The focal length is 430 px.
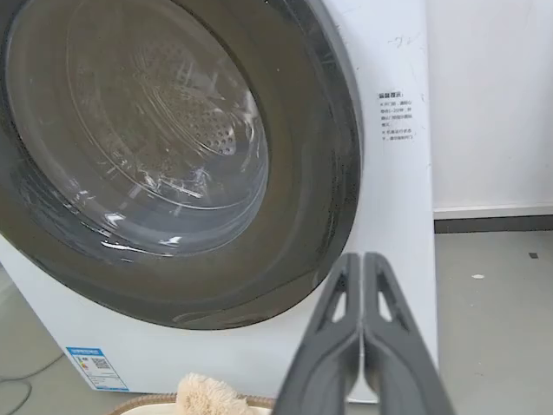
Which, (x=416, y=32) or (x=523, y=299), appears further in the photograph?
(x=523, y=299)

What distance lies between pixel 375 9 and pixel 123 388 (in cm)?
71.4

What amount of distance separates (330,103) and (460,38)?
56.0cm

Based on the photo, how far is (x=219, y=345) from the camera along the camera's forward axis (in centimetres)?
62.8

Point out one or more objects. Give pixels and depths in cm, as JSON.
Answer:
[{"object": "door", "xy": [312, 220], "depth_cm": 42.4}]

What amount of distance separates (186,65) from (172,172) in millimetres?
139

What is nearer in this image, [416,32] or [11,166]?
[416,32]

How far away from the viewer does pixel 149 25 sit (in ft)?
1.46

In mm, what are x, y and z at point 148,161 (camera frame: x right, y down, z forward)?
(-153, -54, 555)

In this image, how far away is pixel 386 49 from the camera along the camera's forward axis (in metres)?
0.36

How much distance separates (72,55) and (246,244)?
0.27m

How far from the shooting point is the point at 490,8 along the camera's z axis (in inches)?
28.72

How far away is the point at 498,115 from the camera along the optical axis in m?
0.81

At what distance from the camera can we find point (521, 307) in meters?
0.73

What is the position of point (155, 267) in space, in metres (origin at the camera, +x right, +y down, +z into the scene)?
(-0.144, 0.074, 0.545)

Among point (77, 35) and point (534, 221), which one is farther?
point (534, 221)

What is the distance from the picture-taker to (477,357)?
0.66 meters

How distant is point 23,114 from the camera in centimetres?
53.4
